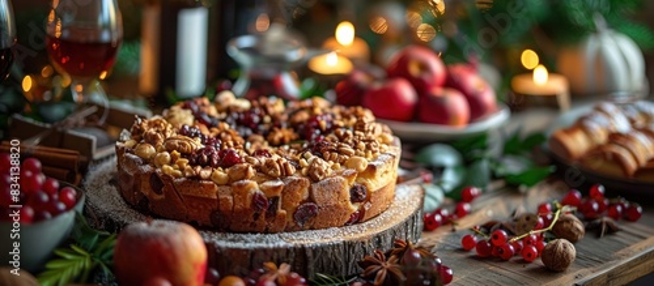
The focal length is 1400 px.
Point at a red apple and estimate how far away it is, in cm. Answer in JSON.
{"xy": [417, 68], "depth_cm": 168.1}
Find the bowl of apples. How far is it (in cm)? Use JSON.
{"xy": [425, 95], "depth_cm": 165.6}
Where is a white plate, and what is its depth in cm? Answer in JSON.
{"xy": [447, 129], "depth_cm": 163.1}
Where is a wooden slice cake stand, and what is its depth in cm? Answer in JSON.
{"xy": [272, 244], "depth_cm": 121.6}
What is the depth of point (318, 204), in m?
1.246
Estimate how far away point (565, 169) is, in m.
1.571
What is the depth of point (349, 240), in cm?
124.4
